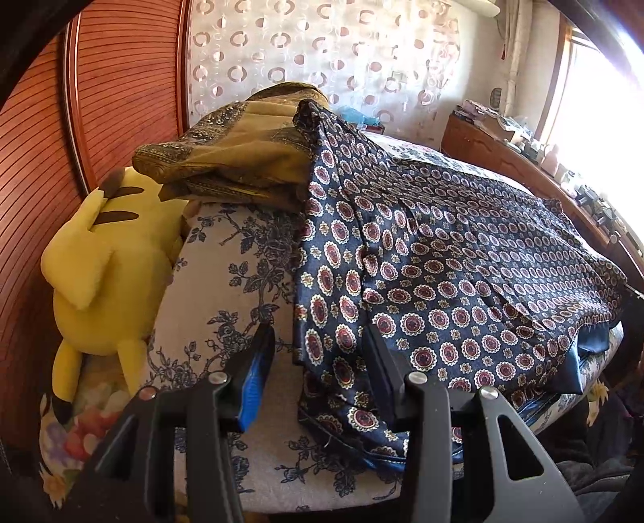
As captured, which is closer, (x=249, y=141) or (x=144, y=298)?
(x=249, y=141)

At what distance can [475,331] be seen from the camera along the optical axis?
0.136 meters

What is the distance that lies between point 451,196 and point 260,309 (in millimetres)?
257

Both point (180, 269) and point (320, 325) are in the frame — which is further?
point (180, 269)

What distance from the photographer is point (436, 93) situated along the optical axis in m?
1.559

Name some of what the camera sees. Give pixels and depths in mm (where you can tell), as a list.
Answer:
- yellow plush toy [101,266]
- folded olive cloth [242,157]: 171 mm
- white-and-blue floral blanket [226,290]: 147 mm

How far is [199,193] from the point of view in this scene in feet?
0.626

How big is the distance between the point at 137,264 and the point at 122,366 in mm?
147

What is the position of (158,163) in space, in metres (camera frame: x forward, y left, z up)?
(0.165, 0.137, 0.088)

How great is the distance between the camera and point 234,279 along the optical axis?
154 millimetres

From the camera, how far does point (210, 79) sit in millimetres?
1388

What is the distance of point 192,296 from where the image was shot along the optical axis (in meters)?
0.140

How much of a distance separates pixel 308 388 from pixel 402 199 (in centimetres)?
18.7

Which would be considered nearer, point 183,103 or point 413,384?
point 413,384

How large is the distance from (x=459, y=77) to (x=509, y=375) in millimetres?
2452

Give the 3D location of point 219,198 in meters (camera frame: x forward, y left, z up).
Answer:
(0.199, 0.089, 0.060)

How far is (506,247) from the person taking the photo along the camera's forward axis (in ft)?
0.711

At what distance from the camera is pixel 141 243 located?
1.010 ft
